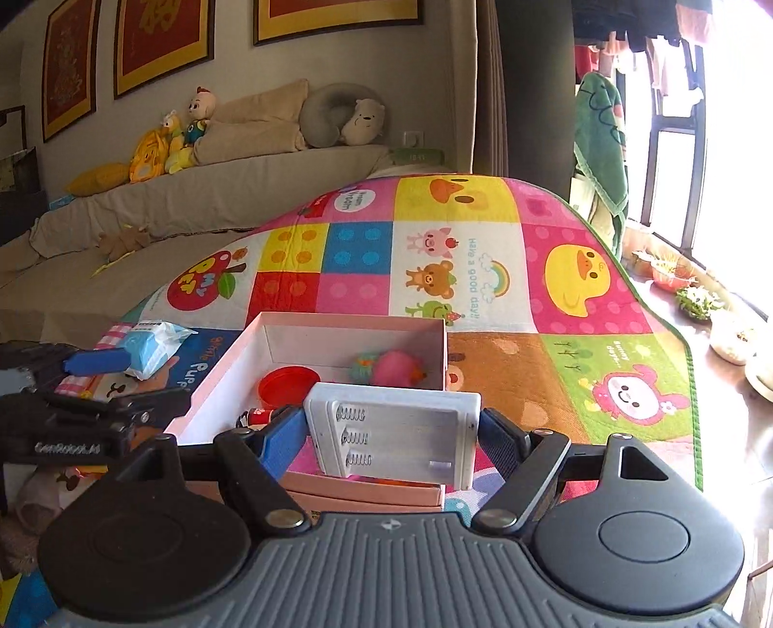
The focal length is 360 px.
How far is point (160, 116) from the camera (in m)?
1.27
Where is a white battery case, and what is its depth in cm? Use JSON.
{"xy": [401, 435], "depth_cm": 12.7}
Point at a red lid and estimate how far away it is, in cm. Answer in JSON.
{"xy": [288, 382], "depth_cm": 36.1}
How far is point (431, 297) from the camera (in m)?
0.50
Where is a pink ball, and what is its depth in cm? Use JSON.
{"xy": [396, 367], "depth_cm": 34.6}
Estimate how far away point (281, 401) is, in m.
0.34
